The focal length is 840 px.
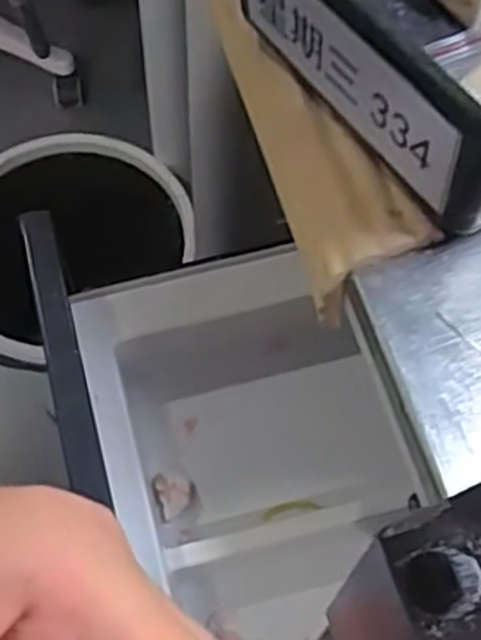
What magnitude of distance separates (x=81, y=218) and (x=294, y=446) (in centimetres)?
56.5

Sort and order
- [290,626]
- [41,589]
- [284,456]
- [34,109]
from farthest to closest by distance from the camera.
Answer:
[34,109], [284,456], [290,626], [41,589]

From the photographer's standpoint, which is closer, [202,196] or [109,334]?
[109,334]

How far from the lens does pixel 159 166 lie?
0.931 meters

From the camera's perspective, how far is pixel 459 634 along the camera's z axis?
0.179m

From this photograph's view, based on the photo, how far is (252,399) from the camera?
0.454 m

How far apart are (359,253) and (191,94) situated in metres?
0.497

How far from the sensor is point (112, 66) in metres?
1.281

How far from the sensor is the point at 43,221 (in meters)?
0.414

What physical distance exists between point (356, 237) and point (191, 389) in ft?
0.603

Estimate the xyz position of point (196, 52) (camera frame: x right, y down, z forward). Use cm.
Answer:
(-3.8, -22.9, 72.4)

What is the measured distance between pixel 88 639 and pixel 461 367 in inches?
7.27

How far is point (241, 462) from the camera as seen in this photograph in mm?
440

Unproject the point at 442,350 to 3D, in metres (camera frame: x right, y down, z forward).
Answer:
(0.066, 0.010, 0.282)

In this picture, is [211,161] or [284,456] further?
[211,161]

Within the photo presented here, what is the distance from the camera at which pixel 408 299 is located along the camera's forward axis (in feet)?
0.948

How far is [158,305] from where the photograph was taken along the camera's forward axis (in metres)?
0.443

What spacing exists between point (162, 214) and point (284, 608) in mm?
583

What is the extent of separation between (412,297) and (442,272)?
0.046 ft

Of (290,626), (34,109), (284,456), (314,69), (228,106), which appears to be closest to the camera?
(314,69)

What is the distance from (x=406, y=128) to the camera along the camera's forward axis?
0.890 feet

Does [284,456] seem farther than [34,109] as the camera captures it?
No

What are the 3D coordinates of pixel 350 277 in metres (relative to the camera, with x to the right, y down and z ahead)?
(0.038, -0.015, 0.295)
